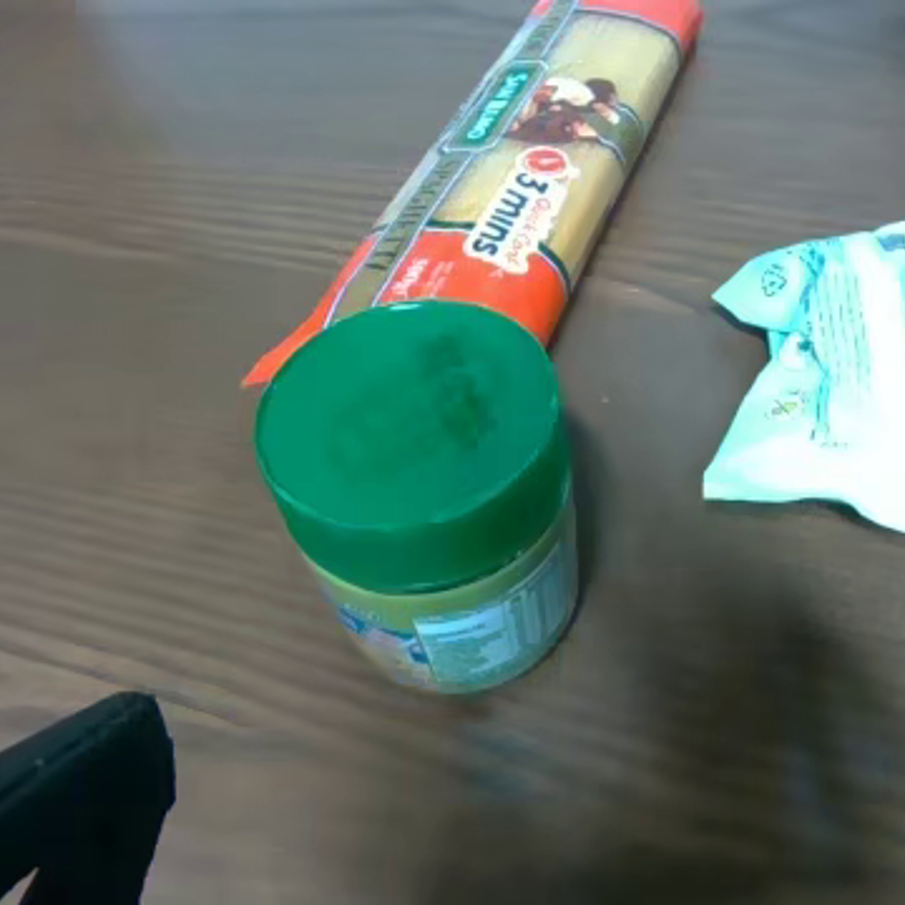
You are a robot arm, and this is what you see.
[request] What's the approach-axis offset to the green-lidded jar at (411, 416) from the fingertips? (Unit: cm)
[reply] 8.6 cm
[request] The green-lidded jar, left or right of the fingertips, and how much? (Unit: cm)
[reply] left: 3.1 cm
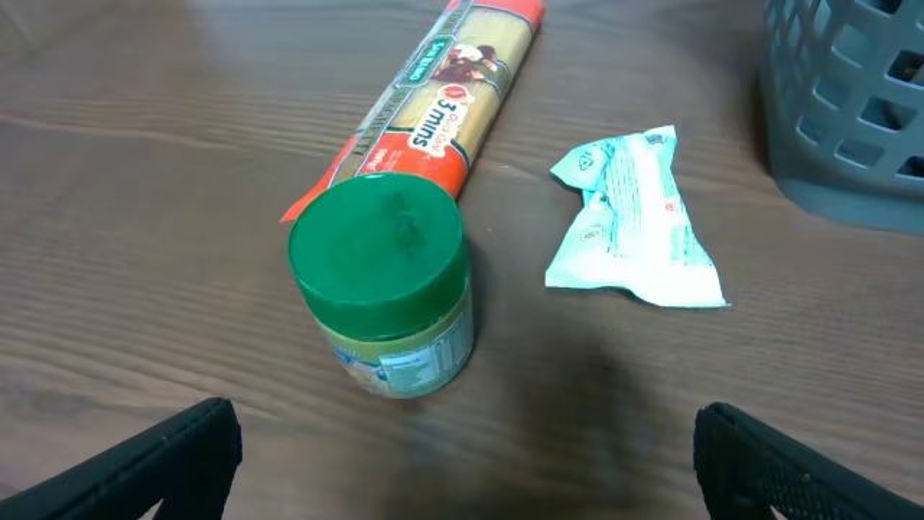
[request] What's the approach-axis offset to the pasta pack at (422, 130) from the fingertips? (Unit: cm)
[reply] 22.3 cm
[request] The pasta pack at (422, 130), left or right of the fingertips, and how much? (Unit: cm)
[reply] left: 2.6 cm
